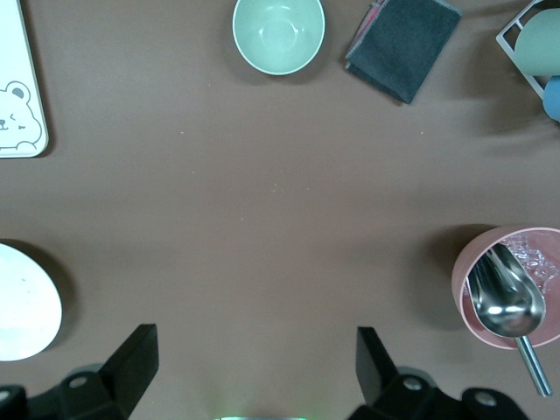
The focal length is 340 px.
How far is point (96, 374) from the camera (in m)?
0.109
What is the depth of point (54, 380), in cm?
63.1
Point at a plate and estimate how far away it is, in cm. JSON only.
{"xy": [30, 299], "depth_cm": 57.9}
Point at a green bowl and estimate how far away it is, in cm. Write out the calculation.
Position in the image: (278, 34)
Edges: (234, 37), (323, 37)
Span in the image = 323 − 234 = 89 px
True span ≈ 11.9 cm
Depth = focal length × true span ÷ span in the image = 340 × 11.9 ÷ 89 = 45.5 cm
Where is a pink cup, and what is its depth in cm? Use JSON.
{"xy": [543, 240], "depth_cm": 52.0}
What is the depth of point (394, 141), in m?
0.515
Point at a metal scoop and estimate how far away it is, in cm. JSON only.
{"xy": [508, 302], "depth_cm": 50.2}
